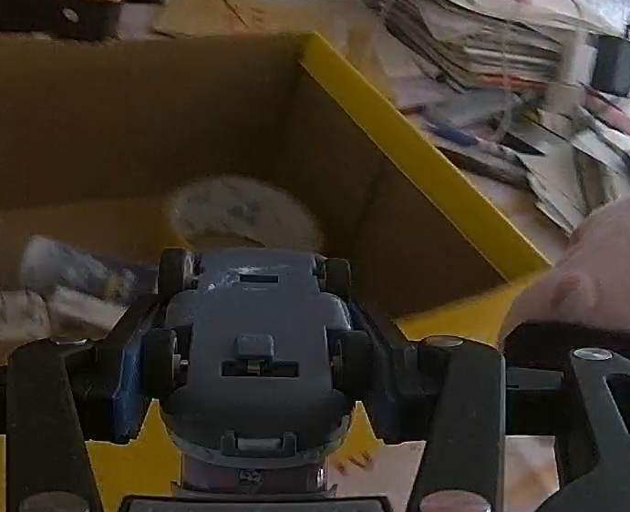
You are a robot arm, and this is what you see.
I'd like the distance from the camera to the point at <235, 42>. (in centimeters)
37.2 cm
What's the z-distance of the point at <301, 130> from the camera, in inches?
16.5 in
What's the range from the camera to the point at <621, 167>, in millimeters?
563 mm
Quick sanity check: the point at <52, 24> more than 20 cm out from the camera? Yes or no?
yes
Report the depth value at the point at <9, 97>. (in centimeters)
32.1 cm
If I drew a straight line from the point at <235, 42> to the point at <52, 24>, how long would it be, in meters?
0.231 m
